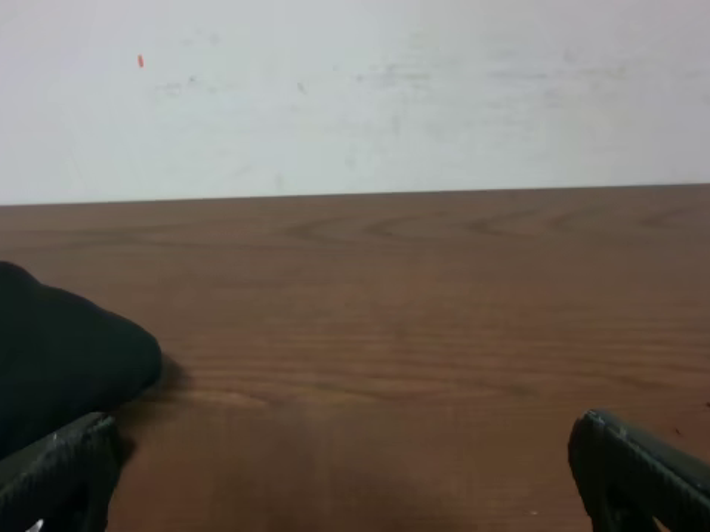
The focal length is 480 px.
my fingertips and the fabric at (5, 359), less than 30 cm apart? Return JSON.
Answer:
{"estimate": true}
